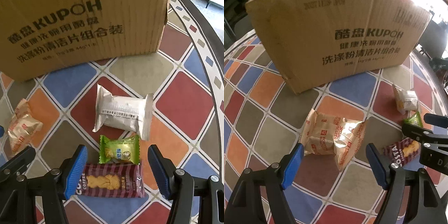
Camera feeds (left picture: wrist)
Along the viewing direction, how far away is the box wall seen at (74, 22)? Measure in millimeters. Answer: 93 mm
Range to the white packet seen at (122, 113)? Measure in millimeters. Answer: 120 mm
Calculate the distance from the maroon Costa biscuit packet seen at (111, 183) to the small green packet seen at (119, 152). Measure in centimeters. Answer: 3.8 cm
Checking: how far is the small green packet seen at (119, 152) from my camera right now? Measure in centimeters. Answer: 12.3 cm
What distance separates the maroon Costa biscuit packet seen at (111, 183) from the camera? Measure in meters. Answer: 0.124 m
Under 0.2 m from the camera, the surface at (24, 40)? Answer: yes
